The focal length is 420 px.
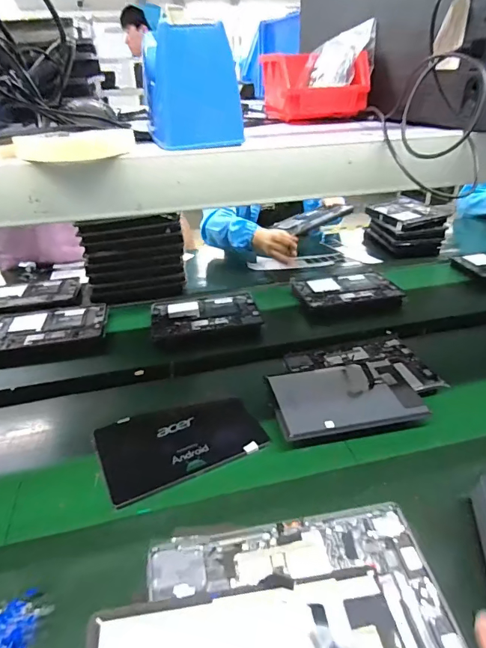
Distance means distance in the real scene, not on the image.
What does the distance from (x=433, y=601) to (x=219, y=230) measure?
108.4cm

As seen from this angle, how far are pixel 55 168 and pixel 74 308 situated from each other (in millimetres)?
775

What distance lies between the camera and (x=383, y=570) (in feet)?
1.269

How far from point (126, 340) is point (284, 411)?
44.5 centimetres

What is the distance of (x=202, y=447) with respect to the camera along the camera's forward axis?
2.175 ft

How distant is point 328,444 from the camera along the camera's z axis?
0.650 metres

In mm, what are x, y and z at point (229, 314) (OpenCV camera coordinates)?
(-32, -22, 990)

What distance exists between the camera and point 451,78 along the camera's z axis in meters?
0.409

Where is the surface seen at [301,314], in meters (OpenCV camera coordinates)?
(0.141, -0.022, 1.006)

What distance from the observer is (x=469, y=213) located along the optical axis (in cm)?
167.3

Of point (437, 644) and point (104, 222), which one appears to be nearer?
point (437, 644)

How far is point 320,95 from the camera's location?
19.33 inches

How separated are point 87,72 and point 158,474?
61.0cm

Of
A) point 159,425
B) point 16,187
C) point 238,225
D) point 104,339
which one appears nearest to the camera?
point 16,187

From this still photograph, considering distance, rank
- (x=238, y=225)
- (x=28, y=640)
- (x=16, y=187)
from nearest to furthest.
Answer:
(x=16, y=187), (x=28, y=640), (x=238, y=225)

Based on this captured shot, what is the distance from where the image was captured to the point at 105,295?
1124 mm

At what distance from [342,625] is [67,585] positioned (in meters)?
0.340

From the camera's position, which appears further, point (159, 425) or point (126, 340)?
point (126, 340)

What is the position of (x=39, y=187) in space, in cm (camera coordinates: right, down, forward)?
(-16.4, -11.0, 33.9)

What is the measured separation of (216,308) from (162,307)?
0.138 meters

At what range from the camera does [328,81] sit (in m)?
0.551

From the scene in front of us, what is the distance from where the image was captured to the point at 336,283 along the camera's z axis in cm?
111.7

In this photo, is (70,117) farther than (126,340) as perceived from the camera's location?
No
